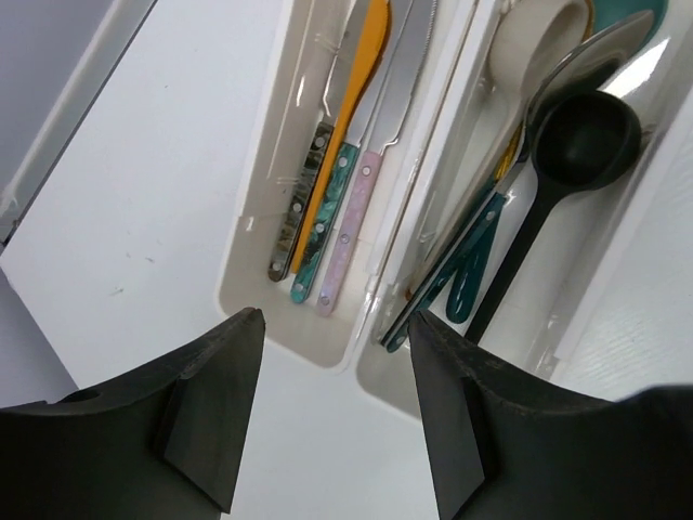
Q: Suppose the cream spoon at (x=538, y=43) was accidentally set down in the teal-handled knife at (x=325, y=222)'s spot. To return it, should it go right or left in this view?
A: right
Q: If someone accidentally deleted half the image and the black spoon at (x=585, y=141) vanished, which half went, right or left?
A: right
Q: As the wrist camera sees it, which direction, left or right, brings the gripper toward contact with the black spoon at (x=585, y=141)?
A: right
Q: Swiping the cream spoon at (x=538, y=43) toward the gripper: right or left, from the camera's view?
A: left
